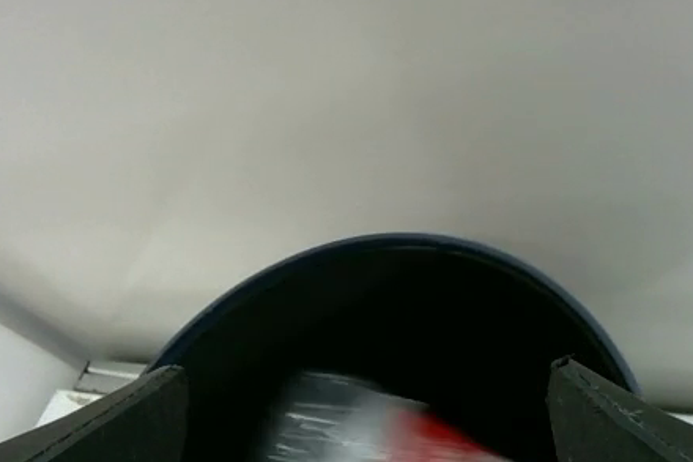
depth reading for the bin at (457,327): 284 mm.
